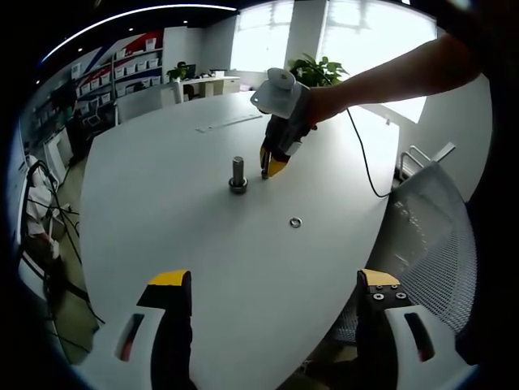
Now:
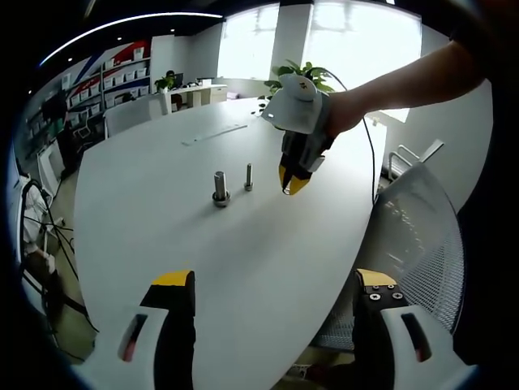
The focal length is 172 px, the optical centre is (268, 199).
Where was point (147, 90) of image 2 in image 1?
[159, 80]
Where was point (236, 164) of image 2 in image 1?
[251, 152]
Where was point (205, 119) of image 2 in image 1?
[218, 108]
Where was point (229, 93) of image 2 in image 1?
[242, 85]
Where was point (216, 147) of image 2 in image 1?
[230, 135]
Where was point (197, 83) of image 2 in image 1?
[210, 74]
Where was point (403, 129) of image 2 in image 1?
[415, 130]
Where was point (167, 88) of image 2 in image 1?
[179, 78]
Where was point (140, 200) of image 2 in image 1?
[150, 185]
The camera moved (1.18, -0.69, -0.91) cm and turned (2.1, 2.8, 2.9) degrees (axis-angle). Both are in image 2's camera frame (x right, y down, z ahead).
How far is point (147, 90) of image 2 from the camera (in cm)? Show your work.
In image 1: (159, 80)
Lens distortion: too large to triangulate
Depth by eye ≈ 305.0 cm
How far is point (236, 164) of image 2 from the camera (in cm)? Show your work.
In image 1: (251, 152)
Lens distortion: small
Corrected for the turn = (251, 152) rotated by (-2.1, -2.8, -2.9) degrees = (240, 160)
Parallax in x = 240 − 236 = 4 px, too small to triangulate
Depth by eye ≈ 44.2 cm
